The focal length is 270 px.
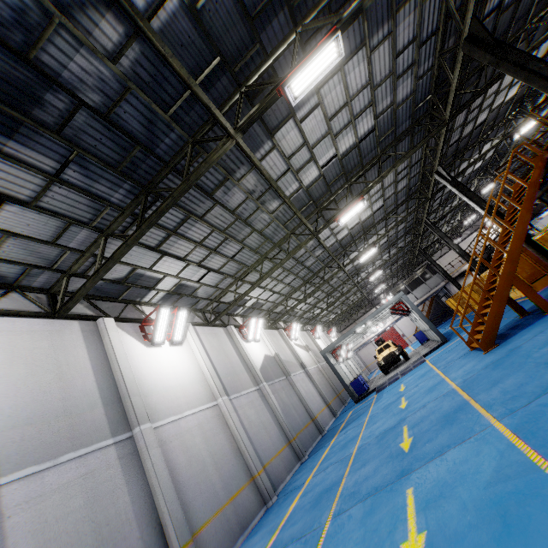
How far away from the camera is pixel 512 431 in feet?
14.5

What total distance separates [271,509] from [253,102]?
13.0 metres

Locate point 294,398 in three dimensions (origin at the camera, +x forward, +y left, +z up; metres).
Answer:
(17.31, -1.27, -7.87)

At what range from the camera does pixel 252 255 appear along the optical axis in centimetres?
1411

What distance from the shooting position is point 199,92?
5.63 metres

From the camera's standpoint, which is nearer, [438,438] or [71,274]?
[438,438]

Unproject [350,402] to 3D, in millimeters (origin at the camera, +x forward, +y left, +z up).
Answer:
(23703, -6629, -11148)

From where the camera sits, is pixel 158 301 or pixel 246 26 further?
pixel 158 301

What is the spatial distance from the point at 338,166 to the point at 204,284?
331 inches

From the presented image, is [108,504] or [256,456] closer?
[108,504]

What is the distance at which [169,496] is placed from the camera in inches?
286

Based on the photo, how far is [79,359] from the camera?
317 inches

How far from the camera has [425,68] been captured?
34.4 feet

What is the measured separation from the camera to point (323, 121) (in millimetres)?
9688

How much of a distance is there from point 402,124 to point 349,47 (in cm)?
574

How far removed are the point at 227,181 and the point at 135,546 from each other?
998 centimetres

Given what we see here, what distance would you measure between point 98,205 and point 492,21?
15626mm

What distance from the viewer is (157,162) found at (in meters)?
7.54

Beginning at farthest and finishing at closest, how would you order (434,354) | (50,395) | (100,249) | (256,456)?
(434,354) > (256,456) > (100,249) > (50,395)

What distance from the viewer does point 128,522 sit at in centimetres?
638

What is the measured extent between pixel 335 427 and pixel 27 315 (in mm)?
16162

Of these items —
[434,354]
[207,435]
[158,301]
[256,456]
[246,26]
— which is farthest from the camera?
[434,354]

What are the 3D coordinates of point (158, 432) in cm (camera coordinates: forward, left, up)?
(848, 357, -492)
